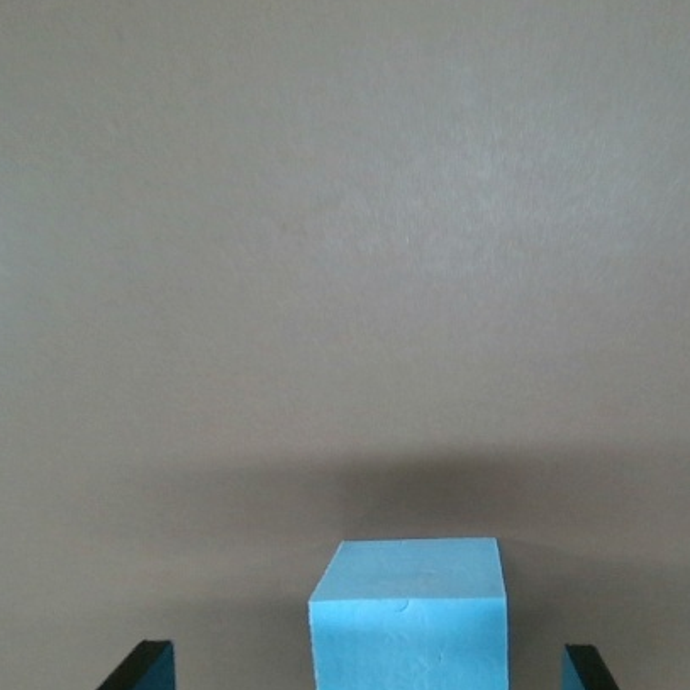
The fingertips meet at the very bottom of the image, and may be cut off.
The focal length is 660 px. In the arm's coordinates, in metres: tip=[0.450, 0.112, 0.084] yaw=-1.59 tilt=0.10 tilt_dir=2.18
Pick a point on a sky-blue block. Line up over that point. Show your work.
Sky-blue block: at (409, 614)
Going straight down, the gripper lands at: (380, 623)
Offset right in the picture ≈ 0.008 m
Offset up in the picture ≈ 0.003 m
Picture right, in the arm's axes = (cos(yaw), sin(yaw)) = (cos(-1.59), sin(-1.59)) = (-0.019, -1.000)
Picture up, in the arm's axes = (-sin(yaw), cos(yaw)) = (1.000, -0.019)
Move = offset right * picture right + offset up * picture up = 0.008 * (-0.019, -1.000) + 0.003 * (1.000, -0.019) = (0.003, -0.008) m
Target = tip + move = (0.450, 0.112) + (0.003, -0.008) = (0.453, 0.104) m
Length of the move = sqrt(0.003^2 + (-0.008)^2) = 0.009 m
Lined up before moving (within 0.02 m)? 0.009 < 0.02, so yes
